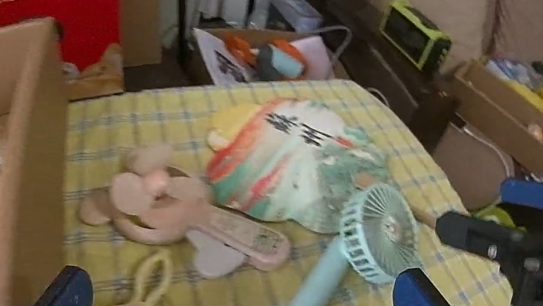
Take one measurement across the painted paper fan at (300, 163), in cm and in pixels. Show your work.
Real size ≈ 18.3 cm
Endpoints: (210, 144), (383, 181)
Apparent size = √((383 − 210)² + (181 − 144)²) = 177 px
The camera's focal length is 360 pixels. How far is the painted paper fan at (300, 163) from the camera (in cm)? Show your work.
Depth = focal length × real size ÷ apparent size = 360 × 18.3 ÷ 177 = 37.2 cm
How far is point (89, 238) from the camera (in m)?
0.27
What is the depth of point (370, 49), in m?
0.77
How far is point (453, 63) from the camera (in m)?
0.96
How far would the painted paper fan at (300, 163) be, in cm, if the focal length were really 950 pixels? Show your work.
Depth = focal length × real size ÷ apparent size = 950 × 18.3 ÷ 177 = 98.2 cm
